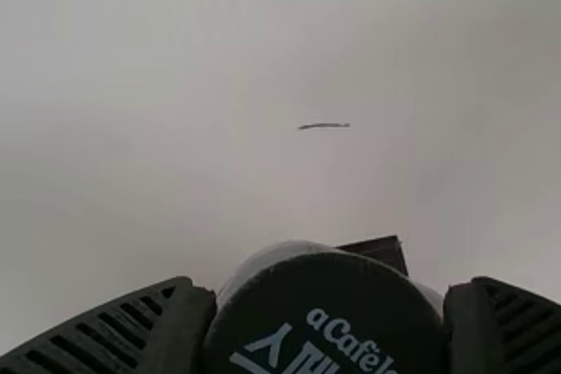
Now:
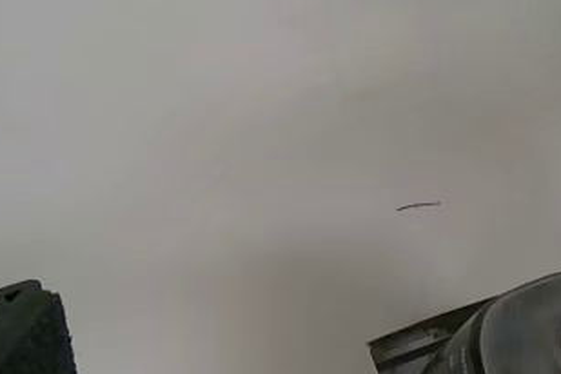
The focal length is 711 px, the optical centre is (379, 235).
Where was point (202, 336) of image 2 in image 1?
[63, 245]
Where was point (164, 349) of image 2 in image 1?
[19, 255]
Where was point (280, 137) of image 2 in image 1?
[180, 35]
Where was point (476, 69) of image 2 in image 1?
out of view
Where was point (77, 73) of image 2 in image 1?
out of view
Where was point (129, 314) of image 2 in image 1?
out of view
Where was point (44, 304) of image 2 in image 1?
on the gripper
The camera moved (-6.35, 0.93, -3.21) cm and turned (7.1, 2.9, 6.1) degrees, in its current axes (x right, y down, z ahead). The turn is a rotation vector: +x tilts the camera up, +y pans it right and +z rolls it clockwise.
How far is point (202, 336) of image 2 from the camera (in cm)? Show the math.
Match in image 1: (63, 245)
Lens distortion: small
Without the rotation = (63, 245) rotated by (-7.1, -2.9, -6.1) degrees = (22, 372)
Parallax in x = 22 - 202 = -180 px
Pixels from centre = 22 - 379 = -357 px
Depth = (focal length * move right - pixels from centre * move ahead) / parallax = (711 * (-6.35) - (-357) * (-3.21)) / (-180) = (-4514.85 - 1145.97) / (-180) = -5660.82 / (-180) = 31.4 cm
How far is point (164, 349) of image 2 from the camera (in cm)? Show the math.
Match in image 1: (19, 255)
Lens distortion: small
Without the rotation = (19, 255) rotated by (-7.1, -2.9, -6.1) degrees = (-24, 388)
Parallax in x = -24 - 164 = -188 px
Pixels from centre = -24 - 379 = -403 px
Depth = (focal length * move right - pixels from centre * move ahead) / parallax = (711 * (-6.35) - (-403) * (-3.21)) / (-188) = (-4514.85 - 1293.63) / (-188) = -5808.48 / (-188) = 30.9 cm
